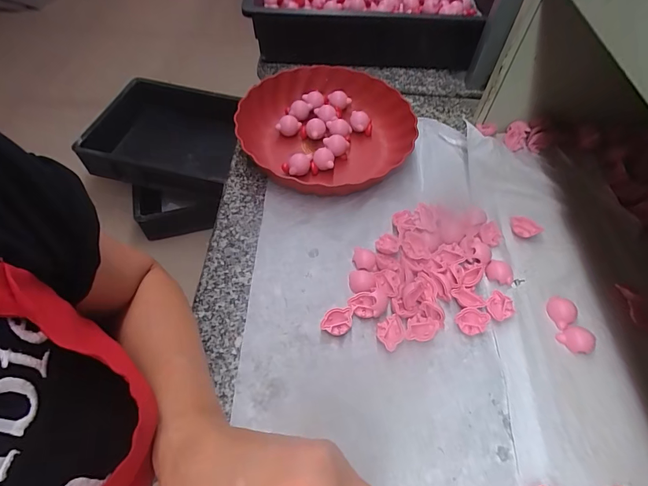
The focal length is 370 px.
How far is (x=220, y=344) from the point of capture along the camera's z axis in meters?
0.386

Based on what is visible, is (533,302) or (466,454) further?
(533,302)

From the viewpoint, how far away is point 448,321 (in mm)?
408

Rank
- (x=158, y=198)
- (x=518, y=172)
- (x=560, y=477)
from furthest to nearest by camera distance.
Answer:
(x=158, y=198)
(x=518, y=172)
(x=560, y=477)

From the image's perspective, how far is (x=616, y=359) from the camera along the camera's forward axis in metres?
0.375

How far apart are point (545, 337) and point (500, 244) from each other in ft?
0.399

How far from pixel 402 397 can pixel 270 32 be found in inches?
23.48

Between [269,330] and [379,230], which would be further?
[379,230]

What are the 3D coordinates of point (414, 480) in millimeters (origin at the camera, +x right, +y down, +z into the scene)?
(78, 206, 323)

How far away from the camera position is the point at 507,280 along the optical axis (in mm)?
426

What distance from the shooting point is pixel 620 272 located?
420 millimetres

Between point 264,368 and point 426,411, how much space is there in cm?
16.0

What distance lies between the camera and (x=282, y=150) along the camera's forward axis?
0.565 metres

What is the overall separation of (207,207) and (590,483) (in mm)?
1270

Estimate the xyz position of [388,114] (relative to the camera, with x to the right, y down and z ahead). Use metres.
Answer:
(0.097, -0.192, 0.559)

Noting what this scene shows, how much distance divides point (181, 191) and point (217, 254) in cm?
99.5

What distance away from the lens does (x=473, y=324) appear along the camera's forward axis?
0.394 meters

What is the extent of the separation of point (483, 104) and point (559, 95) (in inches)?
3.79

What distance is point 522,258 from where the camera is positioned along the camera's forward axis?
0.439 metres

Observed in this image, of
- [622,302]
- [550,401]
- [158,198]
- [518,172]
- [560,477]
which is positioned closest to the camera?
[560,477]

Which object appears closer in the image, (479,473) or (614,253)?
(479,473)

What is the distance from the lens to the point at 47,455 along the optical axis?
0.159 m

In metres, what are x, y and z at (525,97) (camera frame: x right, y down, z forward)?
(0.279, -0.202, 0.519)
